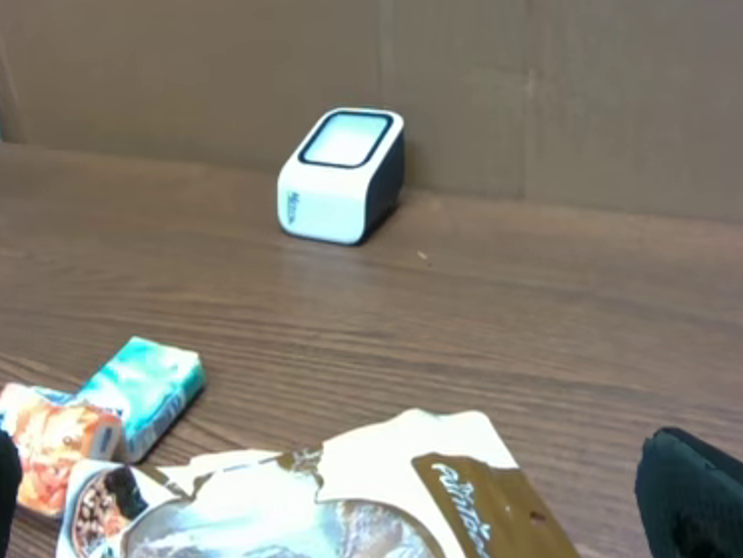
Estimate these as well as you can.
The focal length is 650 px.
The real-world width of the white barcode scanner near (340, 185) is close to 5 inches.
